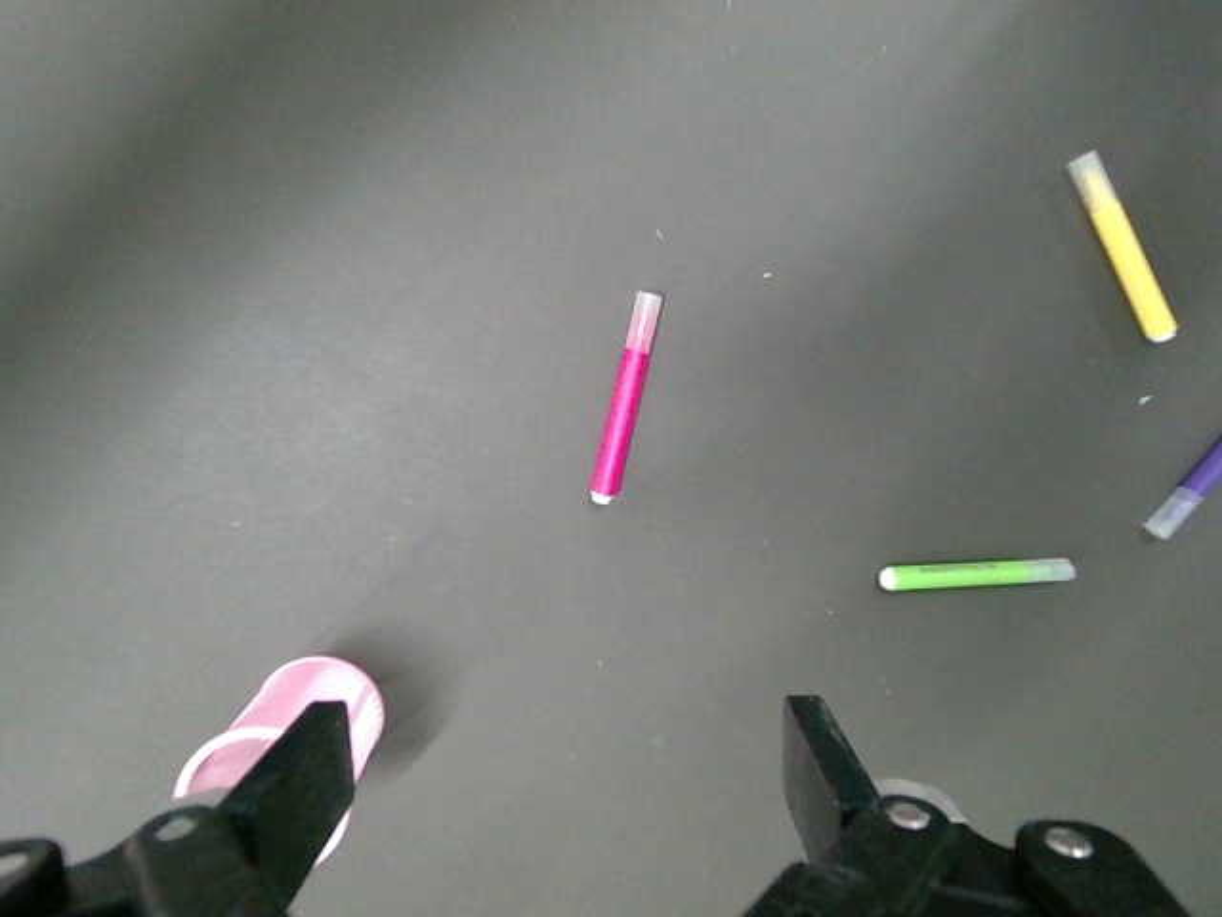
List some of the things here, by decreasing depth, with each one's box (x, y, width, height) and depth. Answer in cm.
1. green marker: [878, 558, 199, 34]; 50.0 cm
2. yellow marker: [1067, 151, 111, 191]; 47.0 cm
3. pink marker: [590, 290, 73, 216]; 46.2 cm
4. pink plastic cup: [174, 657, 210, 208]; 42.2 cm

